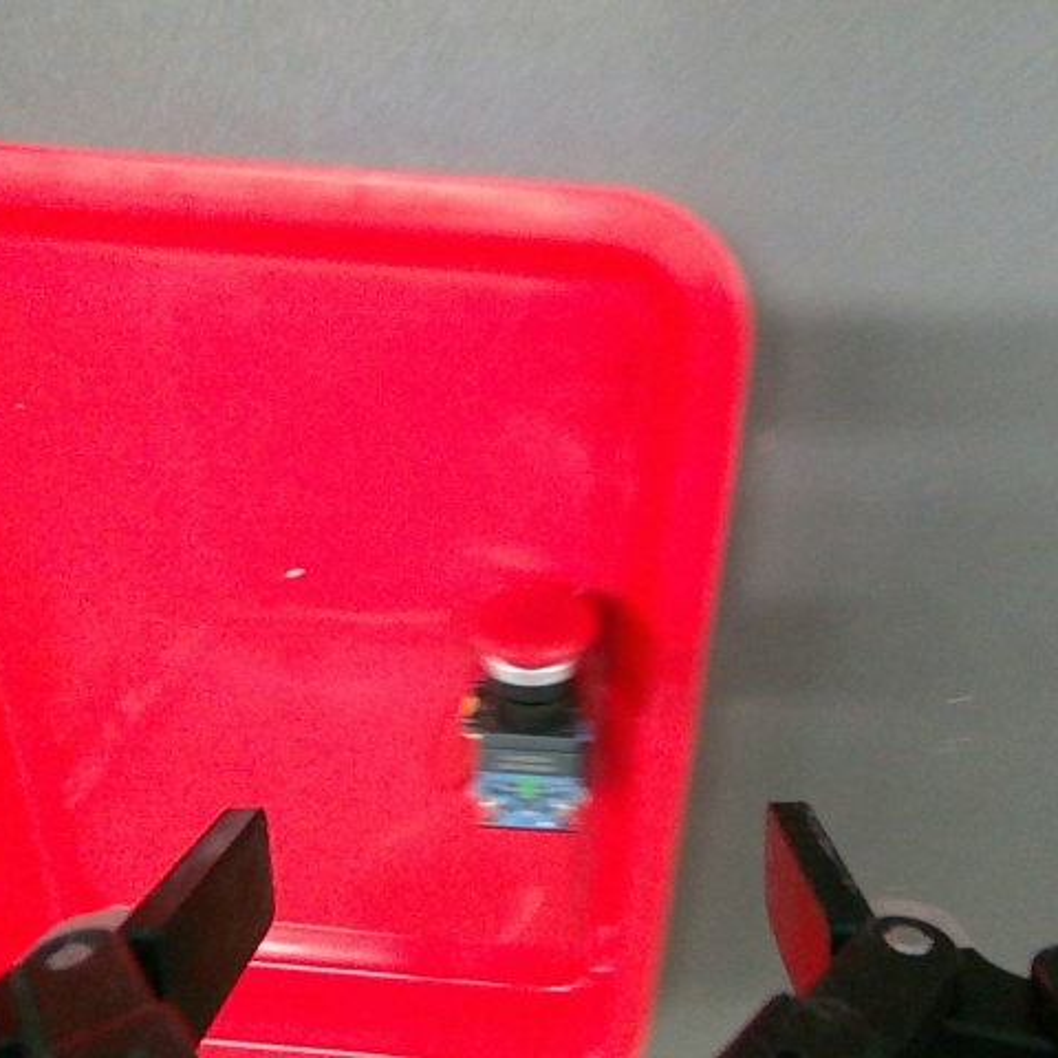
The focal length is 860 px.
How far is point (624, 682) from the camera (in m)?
0.276
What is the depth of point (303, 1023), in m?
0.345
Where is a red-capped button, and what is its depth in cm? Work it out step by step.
Position in the image: (532, 627)
Edges: (474, 625), (600, 625)
Apparent size = 600 − 474 = 126 px
Actual size ≈ 3.9 cm
Distance = focal length × actual size / apparent size = 860 × 3.9 / 126 = 26.6 cm
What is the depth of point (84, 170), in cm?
21.3
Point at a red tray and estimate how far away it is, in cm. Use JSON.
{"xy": [219, 428], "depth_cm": 25.7}
